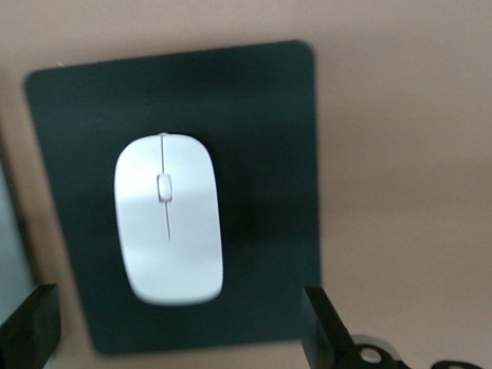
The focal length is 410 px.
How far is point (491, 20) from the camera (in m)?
0.22
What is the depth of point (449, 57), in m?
0.23
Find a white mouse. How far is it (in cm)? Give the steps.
Location: (165, 181)
Edge pixels: (118, 224), (218, 215)
Size in the image = √((218 − 118)² + (224 − 215)²) = 100 px
Actual size ≈ 6.2 cm
Distance from the camera = focal length × actual size / size in the image = 410 × 6.2 / 100 = 25.4 cm
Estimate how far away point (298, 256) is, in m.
0.27
